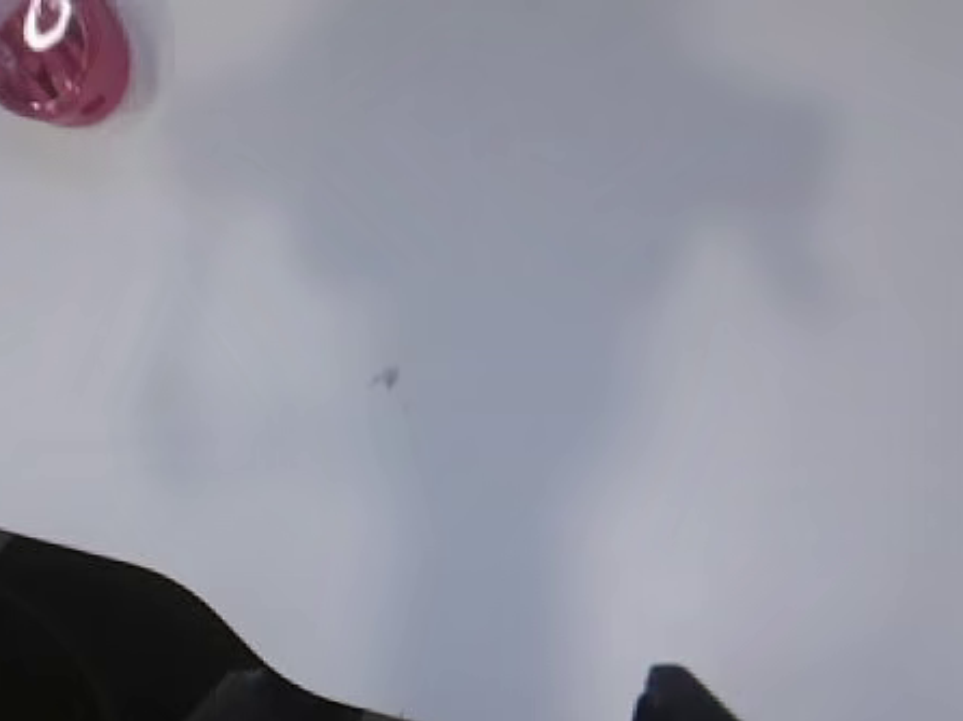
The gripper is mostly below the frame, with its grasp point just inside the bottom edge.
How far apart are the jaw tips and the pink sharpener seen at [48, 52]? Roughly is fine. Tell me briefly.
224 mm away.
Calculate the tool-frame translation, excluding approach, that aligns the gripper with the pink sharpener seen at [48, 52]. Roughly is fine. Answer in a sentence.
Go 96 mm left and 59 mm up.
